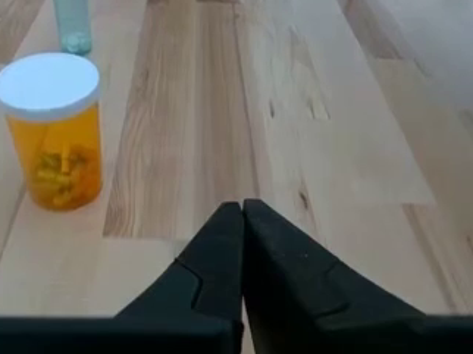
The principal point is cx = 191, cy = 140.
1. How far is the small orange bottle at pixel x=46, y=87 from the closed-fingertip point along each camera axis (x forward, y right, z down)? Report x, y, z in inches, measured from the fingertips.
(3.7, -3.0, -1.6)
